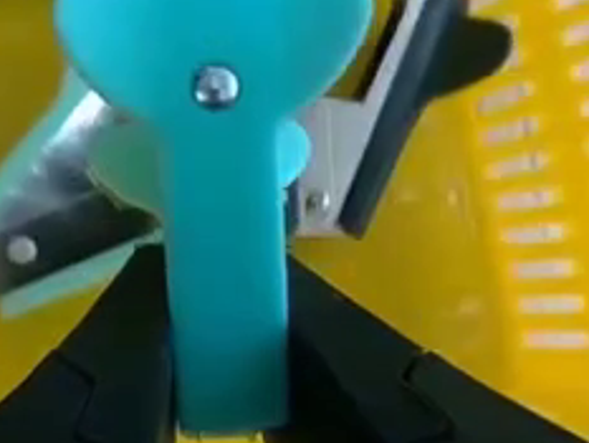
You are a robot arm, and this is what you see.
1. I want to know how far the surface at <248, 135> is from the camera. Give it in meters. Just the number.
0.083
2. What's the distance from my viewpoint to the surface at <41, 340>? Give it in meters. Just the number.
0.147
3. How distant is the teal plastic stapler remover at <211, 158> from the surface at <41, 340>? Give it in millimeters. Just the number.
79
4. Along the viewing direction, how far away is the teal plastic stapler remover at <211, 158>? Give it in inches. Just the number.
3.3
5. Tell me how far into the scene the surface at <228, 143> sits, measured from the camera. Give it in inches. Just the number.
3.3
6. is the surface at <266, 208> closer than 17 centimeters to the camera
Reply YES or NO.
YES.
